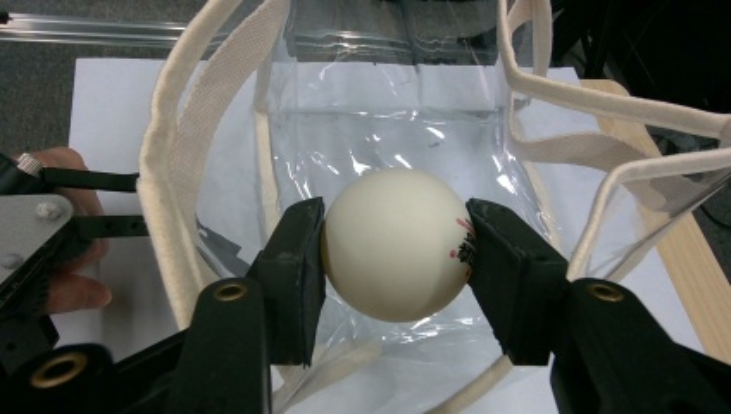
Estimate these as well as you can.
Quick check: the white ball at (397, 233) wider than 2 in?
no
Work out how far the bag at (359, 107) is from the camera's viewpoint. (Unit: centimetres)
~34.3 cm
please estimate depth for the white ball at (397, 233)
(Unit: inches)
~3.3 in
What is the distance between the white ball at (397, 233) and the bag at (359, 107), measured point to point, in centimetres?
~27.6 cm
